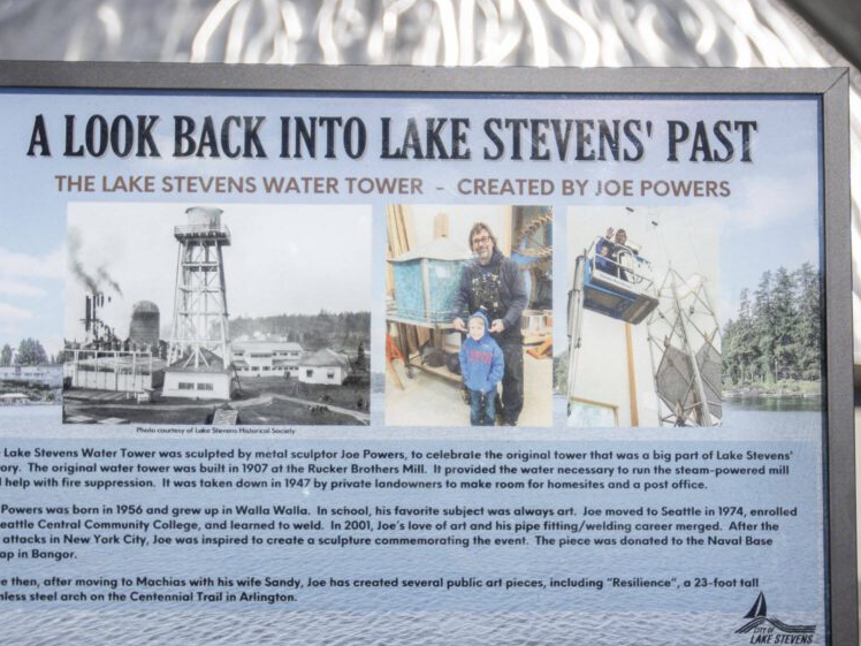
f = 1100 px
- What's the distance between the photograph of man and child at pixel <470, 317> and the black-and-white historic photograph at pixel <216, 316>? (in centimeters)
- approx 16.5 cm
- I'd like to know the distance between the informational sign at pixel <380, 372> and the spot at <683, 620>. (in centimeters)
- ~25.8 cm
- Tell me how far into the scene the informational sign sits, measured from the camera. (in centimeters)
- Roughly 72.3 cm from the viewpoint.
- How far off is the photograph of man and child at pixel <470, 317> from whoever took this picture? (in centimeters)
- About 72.5 cm from the camera.
